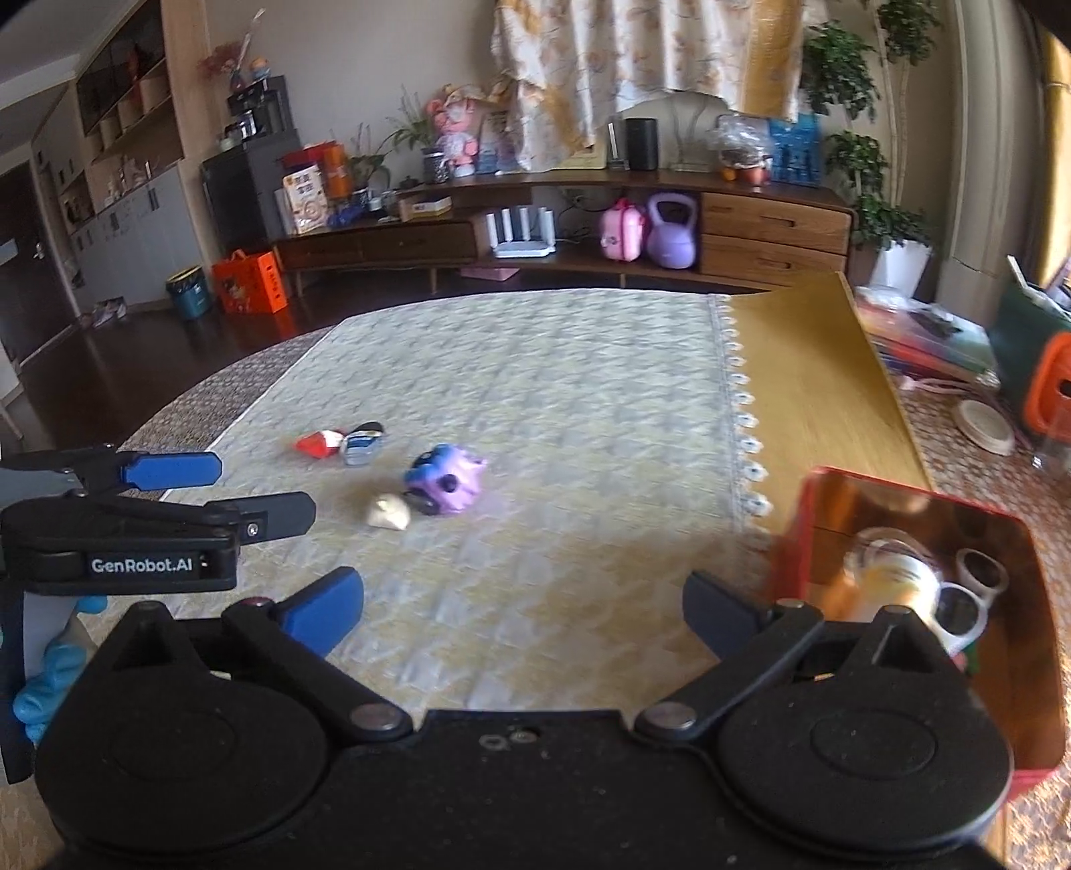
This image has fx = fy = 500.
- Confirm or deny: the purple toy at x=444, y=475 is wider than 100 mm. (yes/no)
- No
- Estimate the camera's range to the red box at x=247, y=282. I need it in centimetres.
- Around 214.3 cm
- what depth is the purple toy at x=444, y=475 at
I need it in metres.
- Around 0.325 m
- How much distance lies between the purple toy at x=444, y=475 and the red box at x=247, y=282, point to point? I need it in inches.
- Around 96.2 in
